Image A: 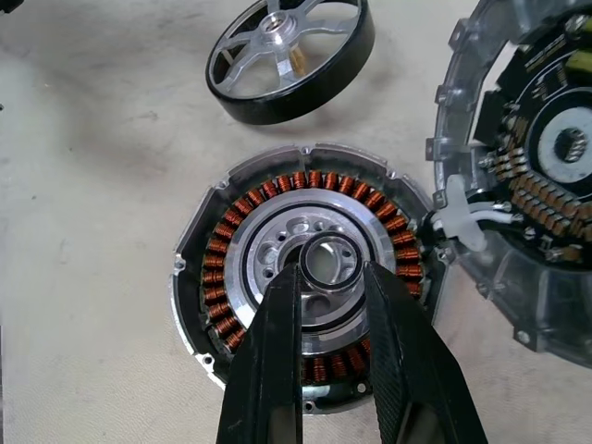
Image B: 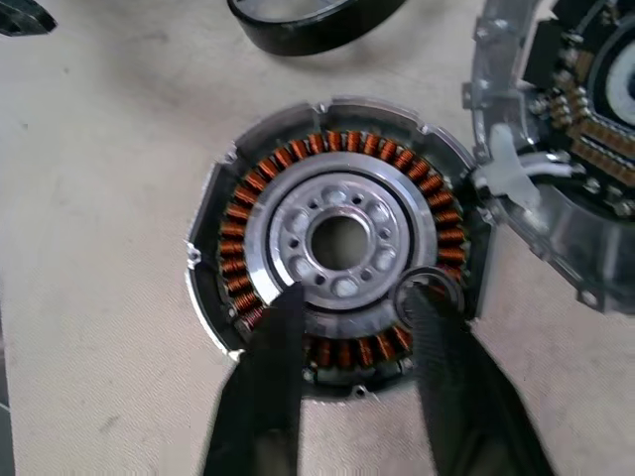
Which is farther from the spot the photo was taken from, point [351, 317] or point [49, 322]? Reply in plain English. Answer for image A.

Between point [49, 322] and point [351, 317], the one that lies farther from the camera is point [49, 322].

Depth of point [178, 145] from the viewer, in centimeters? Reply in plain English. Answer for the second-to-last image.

Point [178, 145] has a depth from the camera of 17.9 cm.

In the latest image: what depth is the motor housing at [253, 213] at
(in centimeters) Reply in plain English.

The z-distance from the camera to the motor housing at [253, 213] is 12.5 cm.

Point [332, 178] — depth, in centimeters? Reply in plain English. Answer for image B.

From the lens, point [332, 178] is about 12.4 cm away.

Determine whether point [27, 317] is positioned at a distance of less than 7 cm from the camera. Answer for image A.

no

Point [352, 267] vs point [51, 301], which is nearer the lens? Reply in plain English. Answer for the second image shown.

In the depth comparison of point [352, 267] and point [51, 301], the closer one is point [352, 267].

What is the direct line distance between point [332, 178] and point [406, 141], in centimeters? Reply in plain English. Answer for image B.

As the crow flies, point [332, 178] to point [406, 141] is 2.8 cm.

